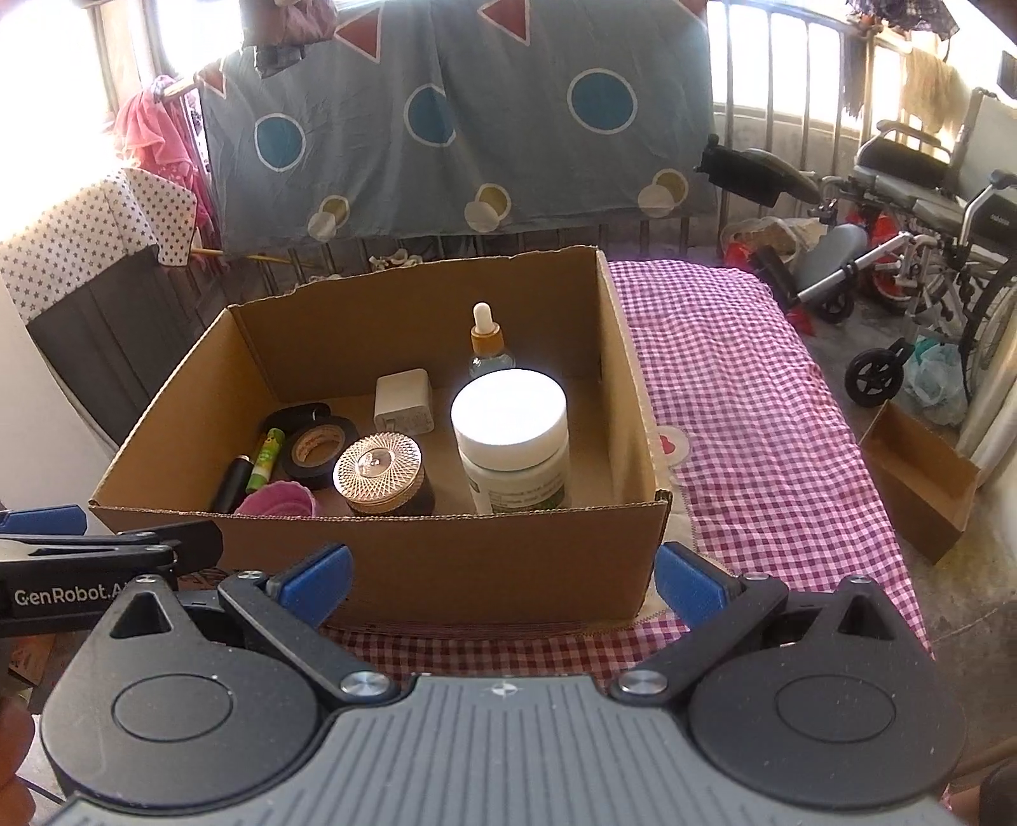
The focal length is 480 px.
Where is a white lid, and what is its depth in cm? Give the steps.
Location: (510, 422)
Edges: (453, 423), (566, 416)
Size in the image = sqrt((566 - 453)^2 + (423 - 416)^2) = 113 px
Physical size ≈ 4.7 cm
Distance = focal length * physical size / size in the image = 480 * 4.7 / 113 = 20.0 cm
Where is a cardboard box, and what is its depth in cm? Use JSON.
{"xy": [323, 342], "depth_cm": 35.2}
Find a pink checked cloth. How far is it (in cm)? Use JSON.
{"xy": [782, 497], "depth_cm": 26.3}
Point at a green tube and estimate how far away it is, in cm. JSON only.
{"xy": [273, 443], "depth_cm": 34.5}
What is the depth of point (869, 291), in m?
1.163
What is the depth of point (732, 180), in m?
0.897
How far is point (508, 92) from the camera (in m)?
1.120
